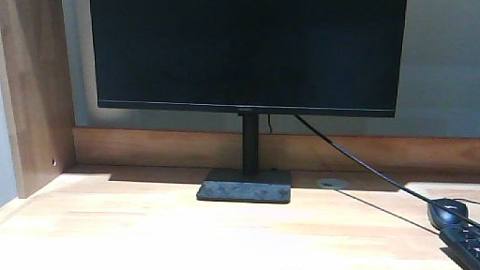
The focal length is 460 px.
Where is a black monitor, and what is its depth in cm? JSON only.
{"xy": [247, 47], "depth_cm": 80.6}
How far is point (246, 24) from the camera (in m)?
0.795
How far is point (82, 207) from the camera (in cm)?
78.2
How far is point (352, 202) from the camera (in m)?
0.845
